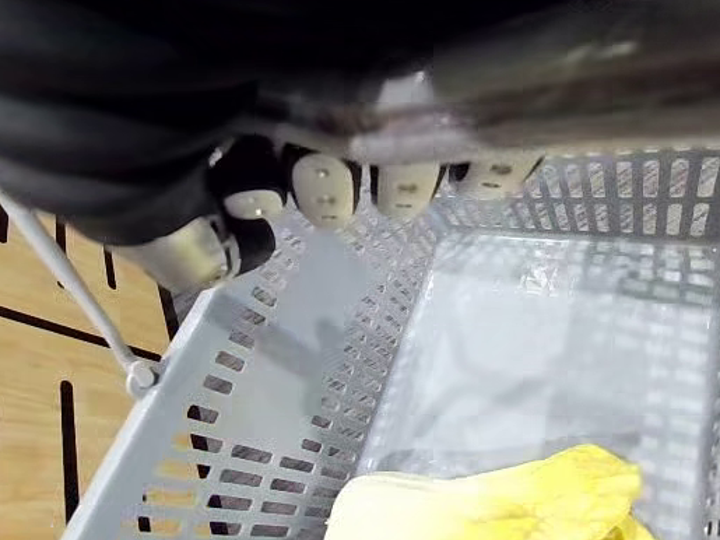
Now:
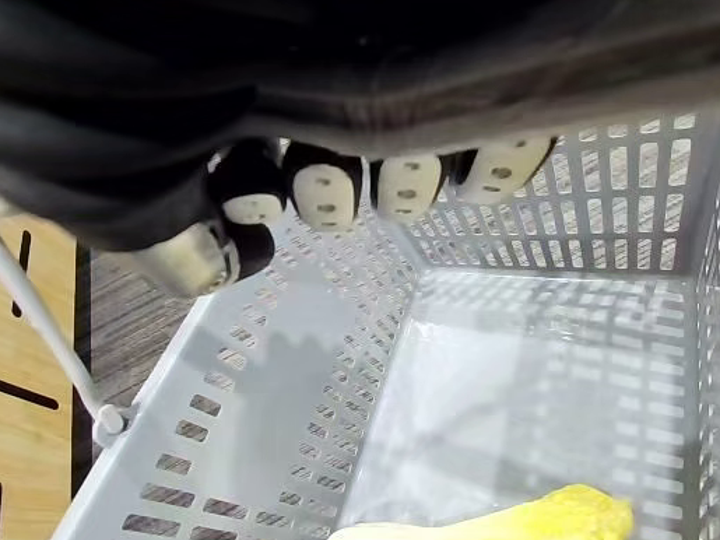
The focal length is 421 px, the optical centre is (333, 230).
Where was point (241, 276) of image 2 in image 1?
on the gripper
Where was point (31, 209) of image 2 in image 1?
on the gripper
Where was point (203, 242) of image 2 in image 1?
on the gripper
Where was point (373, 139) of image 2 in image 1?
on the gripper
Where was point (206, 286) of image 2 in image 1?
on the gripper
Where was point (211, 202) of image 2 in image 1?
on the gripper
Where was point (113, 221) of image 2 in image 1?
on the gripper
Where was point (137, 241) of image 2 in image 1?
on the gripper
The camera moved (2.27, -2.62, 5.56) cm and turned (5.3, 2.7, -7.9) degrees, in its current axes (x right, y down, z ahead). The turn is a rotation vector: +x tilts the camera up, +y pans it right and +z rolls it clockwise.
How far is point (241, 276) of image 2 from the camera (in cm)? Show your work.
In image 1: it moves with the camera, so can't triangulate
Depth ≈ 10.1 cm
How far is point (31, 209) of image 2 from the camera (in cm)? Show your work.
In image 1: it moves with the camera, so can't triangulate
Depth ≈ 6.6 cm
